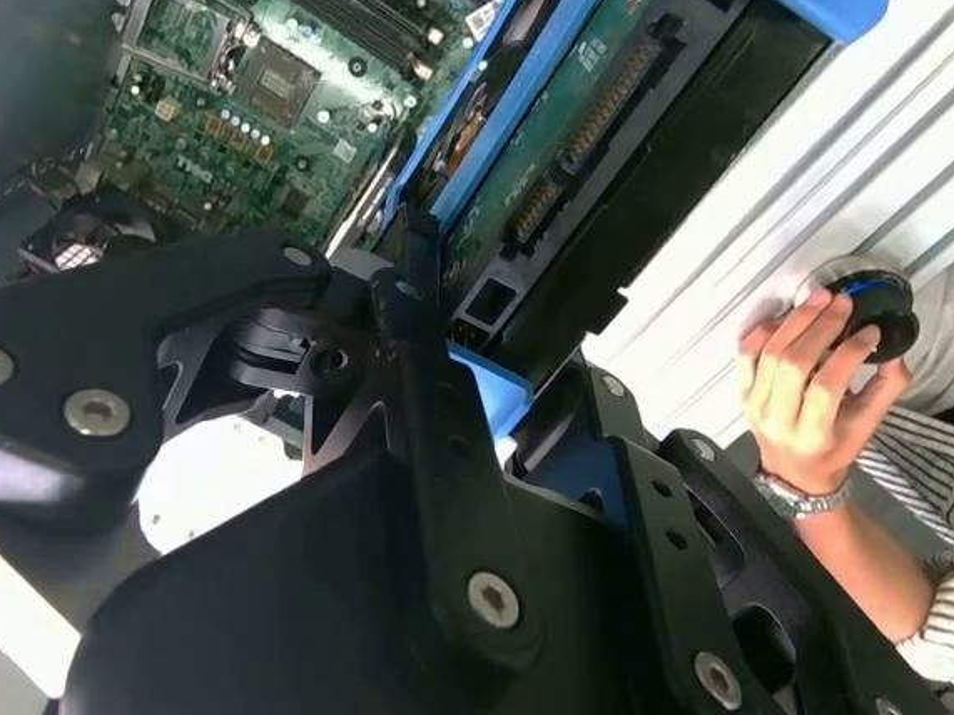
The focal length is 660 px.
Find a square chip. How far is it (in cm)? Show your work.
Pixel: (276, 84)
Opposite edges: (246, 64), (306, 100)
Span in the image = sqrt((306 - 246)**2 + (100 - 64)**2) = 70 px
Actual span ~ 4.3 cm
Depth = focal length * actual span / span in the image = 660 * 4.3 / 70 = 40.5 cm
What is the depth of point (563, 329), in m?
0.127
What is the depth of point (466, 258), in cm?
13.4
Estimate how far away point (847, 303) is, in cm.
44.2
